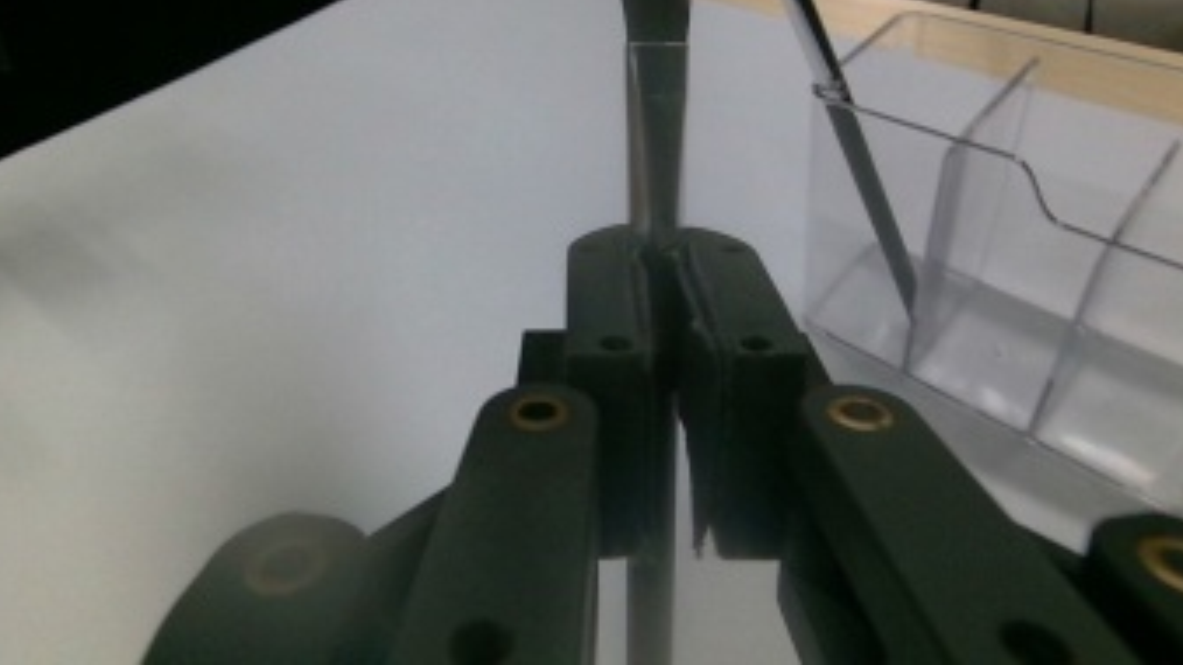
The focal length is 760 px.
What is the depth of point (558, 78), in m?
0.45
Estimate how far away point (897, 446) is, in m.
0.06
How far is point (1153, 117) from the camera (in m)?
0.21
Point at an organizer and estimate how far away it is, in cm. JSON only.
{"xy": [1146, 365], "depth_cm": 19.3}
